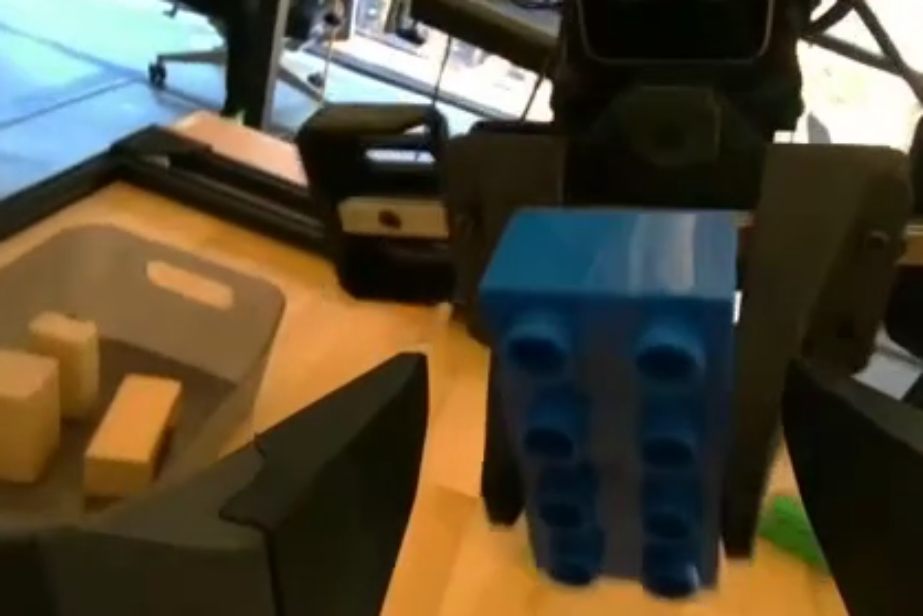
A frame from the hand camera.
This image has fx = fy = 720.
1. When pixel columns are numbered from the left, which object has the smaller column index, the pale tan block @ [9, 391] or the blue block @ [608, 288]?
the pale tan block
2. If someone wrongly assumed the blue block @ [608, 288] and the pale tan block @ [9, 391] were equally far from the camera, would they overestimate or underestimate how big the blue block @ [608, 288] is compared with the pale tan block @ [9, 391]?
overestimate
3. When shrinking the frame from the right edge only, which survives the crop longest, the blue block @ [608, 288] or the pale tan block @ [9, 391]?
the pale tan block
